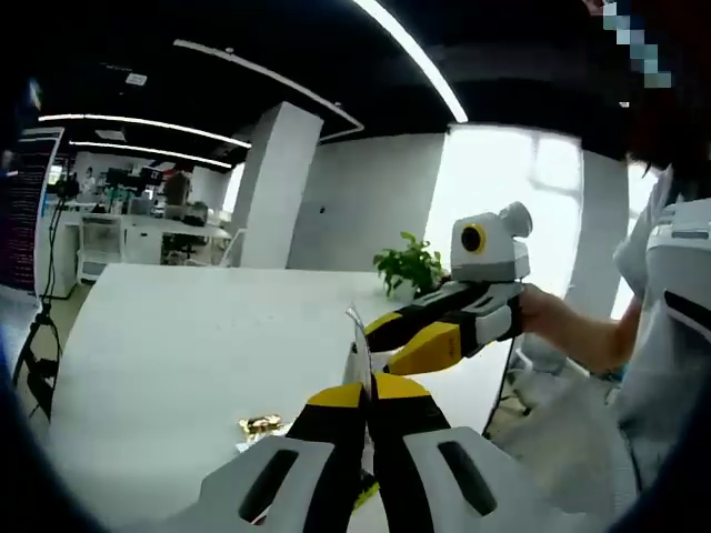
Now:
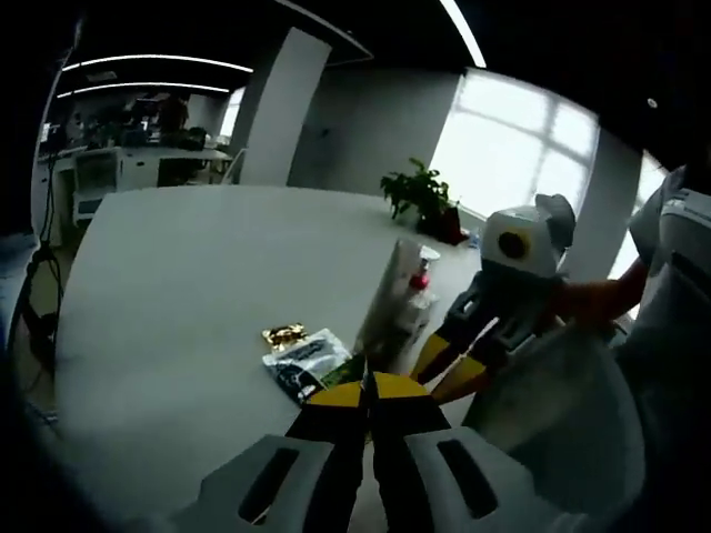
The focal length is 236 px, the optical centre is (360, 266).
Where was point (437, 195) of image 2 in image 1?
[429, 267]
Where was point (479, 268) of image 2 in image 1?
hidden
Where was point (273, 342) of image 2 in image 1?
[250, 431]
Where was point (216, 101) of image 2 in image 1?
[218, 176]
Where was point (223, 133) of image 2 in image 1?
[225, 209]
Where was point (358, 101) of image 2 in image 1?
[350, 176]
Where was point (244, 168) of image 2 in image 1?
[244, 249]
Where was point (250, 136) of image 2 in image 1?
[249, 213]
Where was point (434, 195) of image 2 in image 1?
[427, 267]
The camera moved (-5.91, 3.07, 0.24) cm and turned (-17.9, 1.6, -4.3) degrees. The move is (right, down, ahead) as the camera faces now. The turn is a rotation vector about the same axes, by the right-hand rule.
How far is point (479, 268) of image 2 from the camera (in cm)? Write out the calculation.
Same point in image 1: hidden, so can't triangulate
Estimated depth ≈ 95.8 cm
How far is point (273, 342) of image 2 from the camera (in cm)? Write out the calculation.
Same point in image 1: (250, 431)
Lens distortion: too large to triangulate
Estimated depth ≈ 29.0 cm
